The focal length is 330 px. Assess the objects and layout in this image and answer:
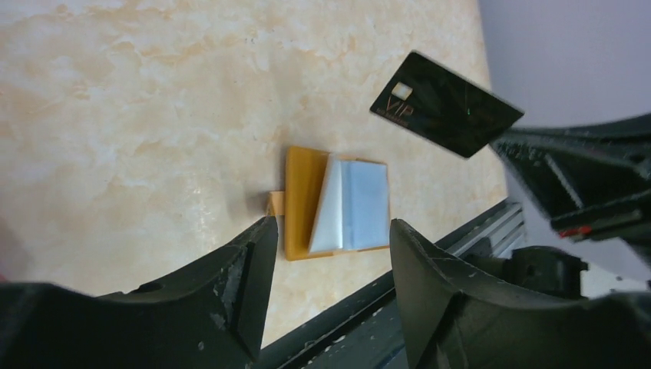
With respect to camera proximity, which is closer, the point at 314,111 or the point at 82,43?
the point at 82,43

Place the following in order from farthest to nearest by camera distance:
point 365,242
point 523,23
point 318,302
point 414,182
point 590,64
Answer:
point 523,23, point 590,64, point 414,182, point 365,242, point 318,302

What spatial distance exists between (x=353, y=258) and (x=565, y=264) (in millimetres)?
288

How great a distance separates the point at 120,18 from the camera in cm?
22.5

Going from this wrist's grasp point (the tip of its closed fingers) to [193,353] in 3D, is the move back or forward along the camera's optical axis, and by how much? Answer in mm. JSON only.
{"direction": "back", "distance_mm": 85}

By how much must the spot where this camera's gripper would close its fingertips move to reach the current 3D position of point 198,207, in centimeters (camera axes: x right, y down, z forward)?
(-10.1, -0.2, 10.3)

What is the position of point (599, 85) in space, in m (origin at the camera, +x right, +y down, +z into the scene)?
(0.491, -0.181, 0.600)

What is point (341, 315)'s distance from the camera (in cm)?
34.9

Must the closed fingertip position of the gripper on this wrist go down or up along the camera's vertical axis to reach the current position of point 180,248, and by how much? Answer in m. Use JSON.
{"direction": "down", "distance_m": 0.027}

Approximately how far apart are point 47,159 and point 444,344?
0.23 meters

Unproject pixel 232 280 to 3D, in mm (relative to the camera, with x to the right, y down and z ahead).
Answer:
(-26, 25, 86)

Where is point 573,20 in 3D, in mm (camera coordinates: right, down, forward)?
(449, -303, 605)

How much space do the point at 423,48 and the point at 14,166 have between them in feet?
1.62

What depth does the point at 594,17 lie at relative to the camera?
1.921ft

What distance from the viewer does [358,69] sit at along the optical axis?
0.39 metres

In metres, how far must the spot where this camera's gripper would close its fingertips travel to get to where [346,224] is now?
0.19

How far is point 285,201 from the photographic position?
30.2 centimetres

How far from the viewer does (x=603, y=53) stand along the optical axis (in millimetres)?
587

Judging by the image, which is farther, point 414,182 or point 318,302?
point 414,182

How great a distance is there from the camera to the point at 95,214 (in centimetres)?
20.7

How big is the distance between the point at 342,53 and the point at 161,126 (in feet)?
0.73

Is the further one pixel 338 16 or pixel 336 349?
pixel 338 16

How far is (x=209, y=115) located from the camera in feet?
0.86

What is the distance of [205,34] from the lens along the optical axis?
0.27 meters

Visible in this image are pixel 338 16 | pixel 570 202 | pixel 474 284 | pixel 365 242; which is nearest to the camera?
pixel 474 284

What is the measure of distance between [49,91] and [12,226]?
0.08 metres

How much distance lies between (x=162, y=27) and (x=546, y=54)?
69.4 centimetres
